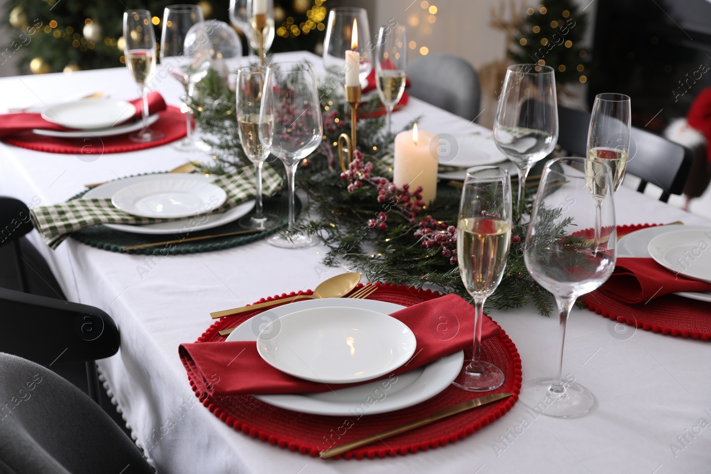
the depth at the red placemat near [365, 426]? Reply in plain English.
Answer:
Roughly 0.996 metres.
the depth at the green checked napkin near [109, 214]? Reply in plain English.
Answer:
Roughly 1.426 metres.
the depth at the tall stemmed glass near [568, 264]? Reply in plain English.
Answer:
Roughly 1.008 metres.
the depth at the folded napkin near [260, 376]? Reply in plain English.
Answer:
Roughly 1.023 metres.
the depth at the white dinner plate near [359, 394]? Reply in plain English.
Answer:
Roughly 1.020 metres.
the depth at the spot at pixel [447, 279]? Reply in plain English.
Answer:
Roughly 1.251 metres.
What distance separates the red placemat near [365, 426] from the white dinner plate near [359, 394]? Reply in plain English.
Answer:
Approximately 0.038 metres.
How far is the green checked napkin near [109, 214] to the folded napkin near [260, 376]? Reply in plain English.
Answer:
The distance is about 0.512 metres.
